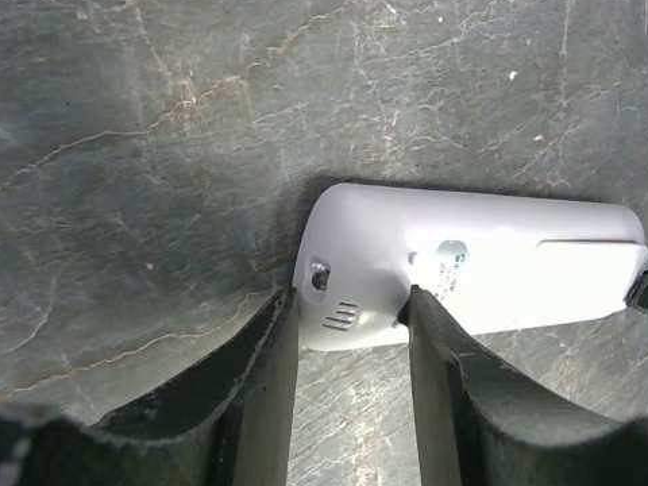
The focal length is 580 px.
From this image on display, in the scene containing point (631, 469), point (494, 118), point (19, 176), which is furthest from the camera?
point (494, 118)

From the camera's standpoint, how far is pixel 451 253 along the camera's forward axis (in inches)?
6.05

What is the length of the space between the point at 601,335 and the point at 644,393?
0.075m

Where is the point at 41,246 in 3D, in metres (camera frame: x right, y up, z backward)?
(-0.058, -0.001, -0.122)

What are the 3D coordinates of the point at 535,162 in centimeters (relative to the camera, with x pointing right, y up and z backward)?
(7.1, 2.7, -19.0)

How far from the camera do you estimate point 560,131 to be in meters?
0.191

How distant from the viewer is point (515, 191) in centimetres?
19.0

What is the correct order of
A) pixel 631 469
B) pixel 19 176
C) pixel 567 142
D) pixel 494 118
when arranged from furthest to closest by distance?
pixel 567 142 > pixel 494 118 > pixel 19 176 > pixel 631 469

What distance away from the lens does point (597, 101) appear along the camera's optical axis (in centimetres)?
19.5

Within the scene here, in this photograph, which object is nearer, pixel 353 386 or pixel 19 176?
pixel 19 176

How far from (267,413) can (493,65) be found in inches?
4.69

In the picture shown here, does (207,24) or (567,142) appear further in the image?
(567,142)

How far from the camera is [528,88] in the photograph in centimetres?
17.6

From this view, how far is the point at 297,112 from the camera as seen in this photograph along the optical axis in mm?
140

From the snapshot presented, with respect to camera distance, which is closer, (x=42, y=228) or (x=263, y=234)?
(x=42, y=228)

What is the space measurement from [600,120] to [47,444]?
207 mm

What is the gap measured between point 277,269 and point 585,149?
122mm

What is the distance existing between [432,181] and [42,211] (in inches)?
4.02

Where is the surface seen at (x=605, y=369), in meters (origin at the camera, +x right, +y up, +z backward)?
(0.133, -0.059, -0.266)

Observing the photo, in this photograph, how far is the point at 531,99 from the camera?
0.178 metres

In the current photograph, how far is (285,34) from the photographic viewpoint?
131 mm

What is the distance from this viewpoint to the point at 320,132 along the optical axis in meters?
0.145
